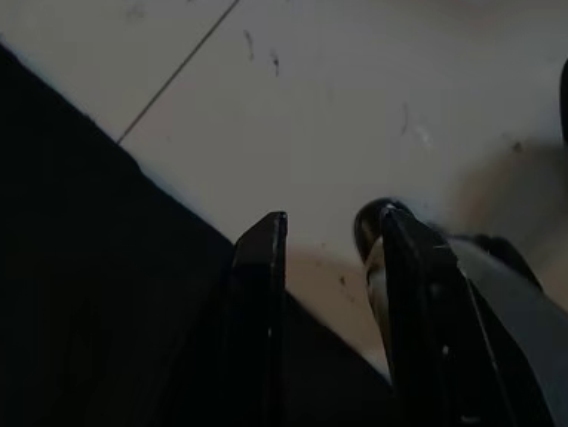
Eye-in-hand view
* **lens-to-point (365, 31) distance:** 61.1 cm.
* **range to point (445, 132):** 62.7 cm.
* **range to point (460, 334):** 7.9 cm.
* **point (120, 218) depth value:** 64.7 cm.
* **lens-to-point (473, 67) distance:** 61.4 cm.
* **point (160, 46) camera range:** 62.8 cm.
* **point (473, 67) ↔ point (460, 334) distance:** 58.7 cm.
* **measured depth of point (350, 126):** 62.9 cm.
